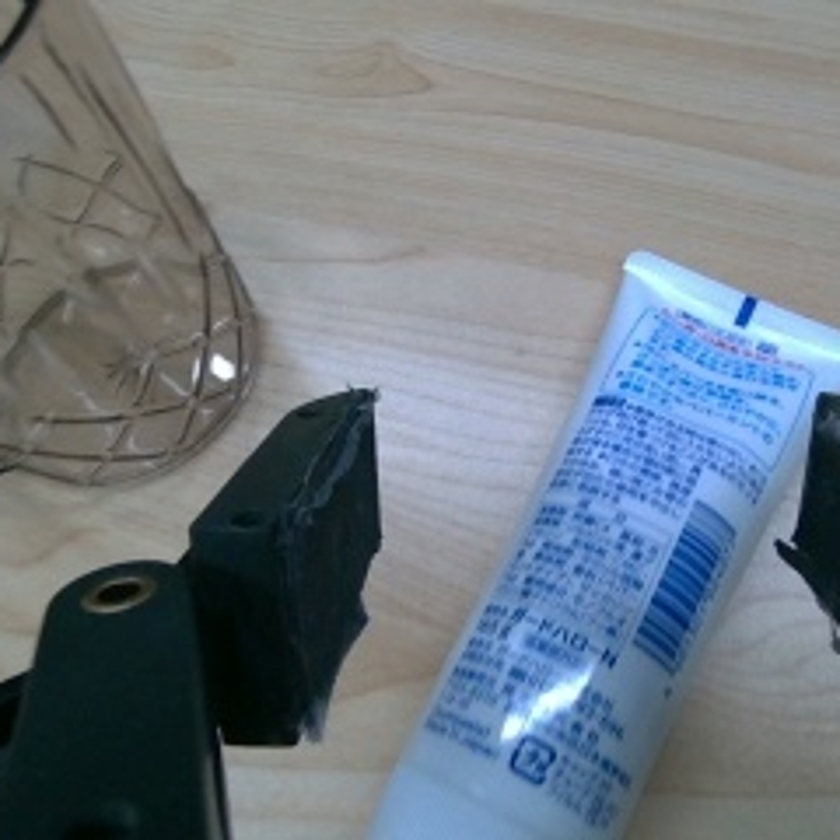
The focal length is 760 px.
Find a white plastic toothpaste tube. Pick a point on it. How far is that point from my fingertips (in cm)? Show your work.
Where the fingertips would meet: pixel (587, 464), depth ≈ 11.2 cm
White plastic toothpaste tube: pixel (530, 754), depth ≈ 11.8 cm
Forward = object depth - fingertip depth = 11.8 - 11.2 = 0.6 cm
Right of the fingertips ≈ -0.8 cm
Down from the fingertips ≈ 4.5 cm
Distance = √(forward² + right² + down²) = √(0.6² + (-0.8)² + 4.5²) = 4.6 cm
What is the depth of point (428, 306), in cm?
20.1
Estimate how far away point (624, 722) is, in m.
0.124
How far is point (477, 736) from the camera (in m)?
0.120
